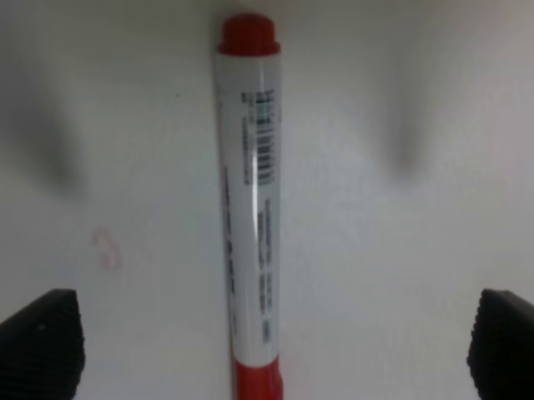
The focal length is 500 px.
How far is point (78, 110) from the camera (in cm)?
13.0
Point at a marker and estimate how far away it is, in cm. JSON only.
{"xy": [251, 208], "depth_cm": 13.9}
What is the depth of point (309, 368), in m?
0.174
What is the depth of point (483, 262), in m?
0.157
